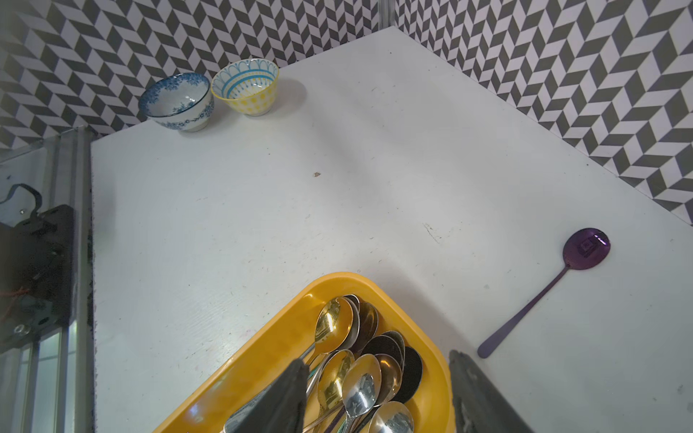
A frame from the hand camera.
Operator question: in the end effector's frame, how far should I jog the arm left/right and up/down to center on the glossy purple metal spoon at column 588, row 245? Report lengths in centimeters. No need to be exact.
Right: 29 centimeters, down: 7 centimeters.
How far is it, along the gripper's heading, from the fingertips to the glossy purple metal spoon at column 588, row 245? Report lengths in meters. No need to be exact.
Approximately 0.21 meters.
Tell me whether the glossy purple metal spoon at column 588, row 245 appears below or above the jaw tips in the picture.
Above.
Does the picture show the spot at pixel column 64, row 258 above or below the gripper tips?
Above.
